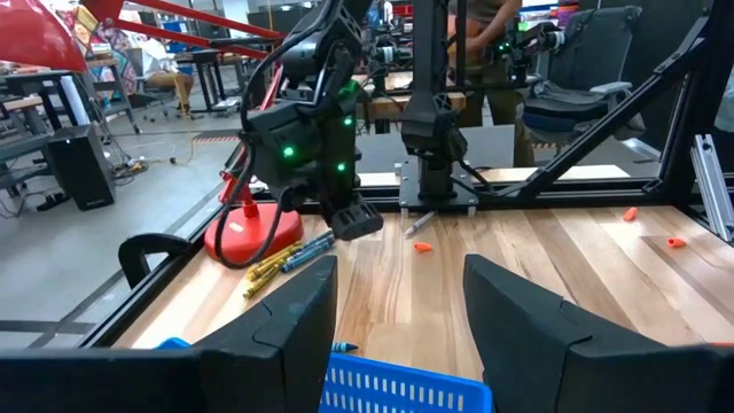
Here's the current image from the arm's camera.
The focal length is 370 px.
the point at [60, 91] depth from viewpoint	3.49 m.
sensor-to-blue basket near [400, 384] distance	0.28 m.
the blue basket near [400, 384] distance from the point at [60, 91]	4.55 m.
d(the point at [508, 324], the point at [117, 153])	4.60 m.
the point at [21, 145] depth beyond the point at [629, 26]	0.77 m.
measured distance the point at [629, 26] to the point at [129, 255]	2.62 m.
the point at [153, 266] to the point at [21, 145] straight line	3.36 m.
